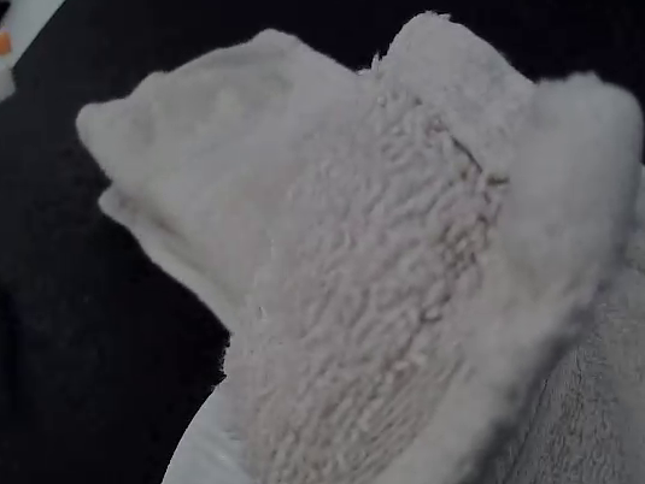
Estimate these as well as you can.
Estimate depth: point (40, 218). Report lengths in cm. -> 37.3
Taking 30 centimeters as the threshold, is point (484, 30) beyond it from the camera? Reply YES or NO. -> NO
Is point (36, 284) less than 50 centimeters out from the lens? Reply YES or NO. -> YES
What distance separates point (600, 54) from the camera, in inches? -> 8.6
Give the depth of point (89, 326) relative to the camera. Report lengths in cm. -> 30.7
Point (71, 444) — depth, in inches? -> 11.2
